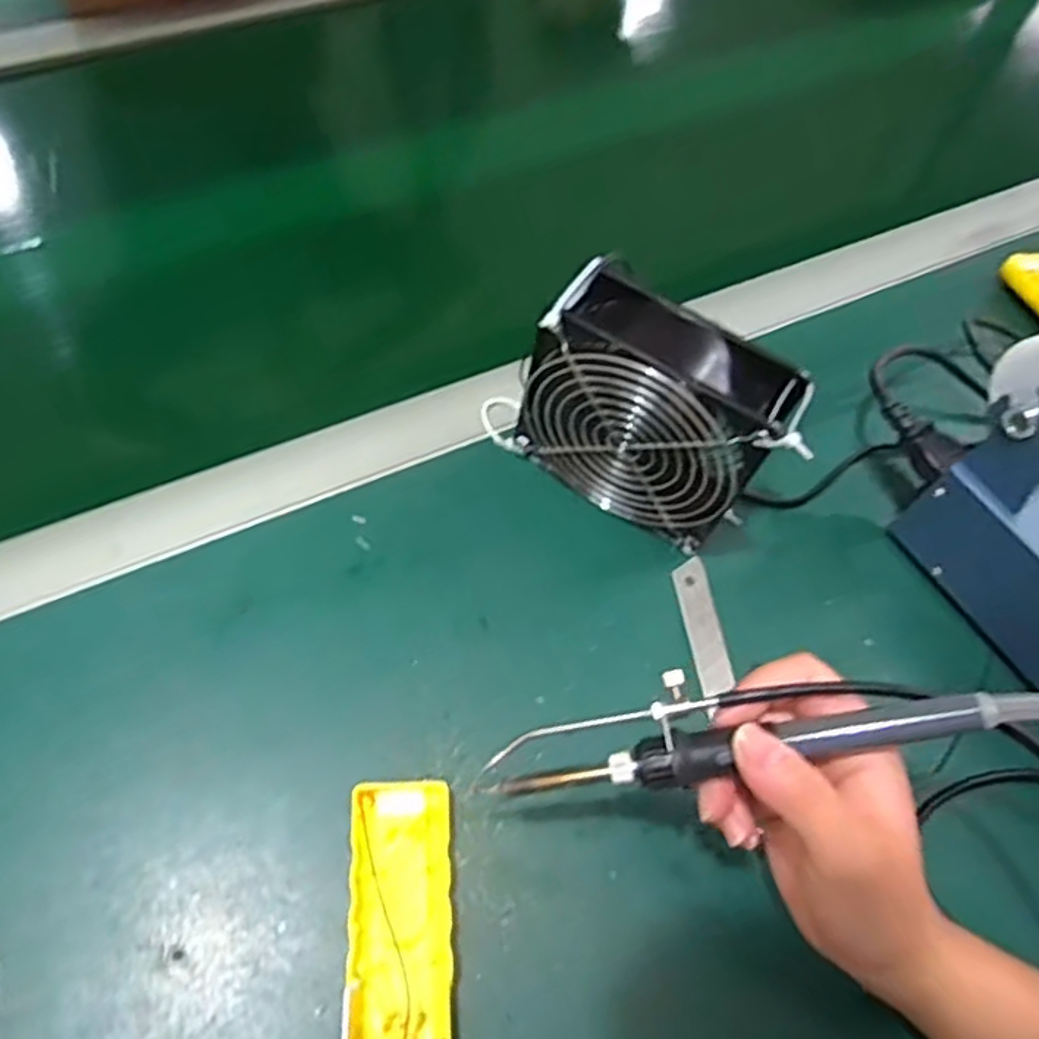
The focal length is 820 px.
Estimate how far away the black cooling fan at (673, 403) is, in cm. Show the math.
Edges: (550, 306), (807, 458)
Actual size ≈ 15.4 cm
Size in the image = √((807 − 550)² + (458 − 306)²) = 299 px
Distance = focal length × actual size ÷ size in the image = 820 × 15.4 ÷ 299 = 42.2 cm
